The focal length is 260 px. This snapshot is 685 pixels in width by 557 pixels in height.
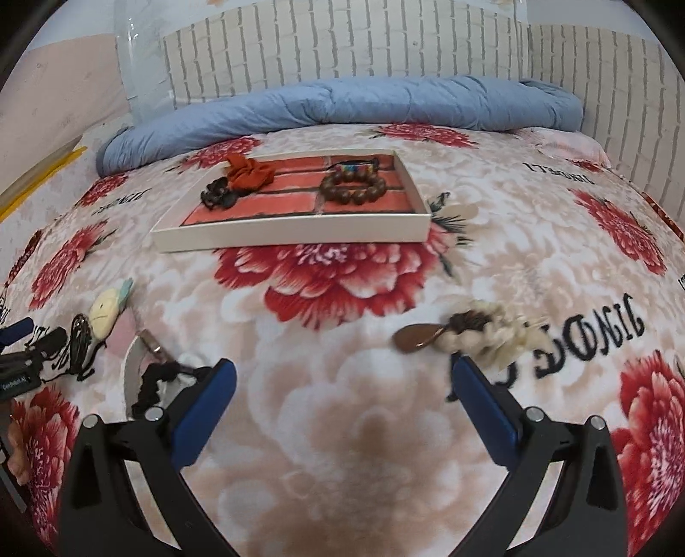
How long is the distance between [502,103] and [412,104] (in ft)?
1.076

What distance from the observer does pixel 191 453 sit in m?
0.060

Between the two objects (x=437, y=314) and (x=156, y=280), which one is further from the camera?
(x=156, y=280)

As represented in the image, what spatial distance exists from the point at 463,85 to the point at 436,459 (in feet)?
3.370

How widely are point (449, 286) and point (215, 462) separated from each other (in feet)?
0.765

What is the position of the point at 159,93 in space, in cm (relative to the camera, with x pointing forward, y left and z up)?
(82.3, 92.5, 94.6)

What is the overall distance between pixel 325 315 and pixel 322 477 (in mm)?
123

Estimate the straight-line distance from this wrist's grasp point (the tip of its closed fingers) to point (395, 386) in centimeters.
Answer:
5.8

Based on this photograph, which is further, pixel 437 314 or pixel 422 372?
pixel 437 314

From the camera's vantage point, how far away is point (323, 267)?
0.834ft

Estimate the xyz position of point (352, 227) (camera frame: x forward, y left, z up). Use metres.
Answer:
(0.258, -0.009, 0.053)

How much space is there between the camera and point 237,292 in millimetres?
233

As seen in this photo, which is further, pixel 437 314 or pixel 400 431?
pixel 437 314

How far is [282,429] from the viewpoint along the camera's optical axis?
14.4cm

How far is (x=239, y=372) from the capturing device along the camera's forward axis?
0.173 m

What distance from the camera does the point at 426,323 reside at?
0.632 ft

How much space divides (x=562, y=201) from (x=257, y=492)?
0.573 metres

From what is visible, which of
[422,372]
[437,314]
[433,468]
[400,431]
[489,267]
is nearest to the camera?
[433,468]

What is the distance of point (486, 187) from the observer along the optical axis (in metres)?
0.363

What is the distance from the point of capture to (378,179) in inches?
13.91

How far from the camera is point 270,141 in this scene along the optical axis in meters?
0.627

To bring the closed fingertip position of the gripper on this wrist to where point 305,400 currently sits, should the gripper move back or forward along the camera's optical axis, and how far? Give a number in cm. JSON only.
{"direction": "forward", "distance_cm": 2.9}

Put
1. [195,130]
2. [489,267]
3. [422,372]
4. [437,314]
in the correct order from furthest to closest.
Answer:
[195,130], [489,267], [437,314], [422,372]

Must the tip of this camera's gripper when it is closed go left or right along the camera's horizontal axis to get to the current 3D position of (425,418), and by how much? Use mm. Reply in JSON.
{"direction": "right", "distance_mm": 50}

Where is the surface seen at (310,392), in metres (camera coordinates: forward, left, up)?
(0.163, 0.022, -0.074)

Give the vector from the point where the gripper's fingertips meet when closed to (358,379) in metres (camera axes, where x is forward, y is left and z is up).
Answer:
(0.040, -0.009, -0.030)

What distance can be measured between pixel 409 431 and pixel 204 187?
1.465 feet
